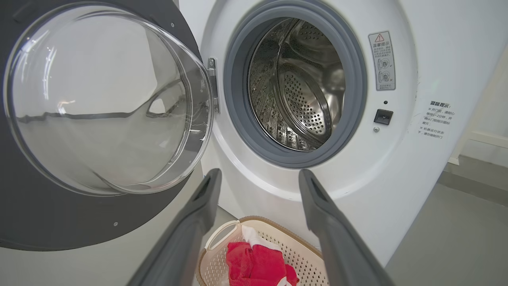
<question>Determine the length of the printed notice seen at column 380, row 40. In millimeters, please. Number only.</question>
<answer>82</answer>
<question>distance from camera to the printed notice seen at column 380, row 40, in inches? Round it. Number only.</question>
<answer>11</answer>
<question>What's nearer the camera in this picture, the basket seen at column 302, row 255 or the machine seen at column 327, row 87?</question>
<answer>basket</answer>
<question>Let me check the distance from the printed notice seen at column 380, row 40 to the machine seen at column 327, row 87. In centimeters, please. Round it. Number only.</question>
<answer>40</answer>
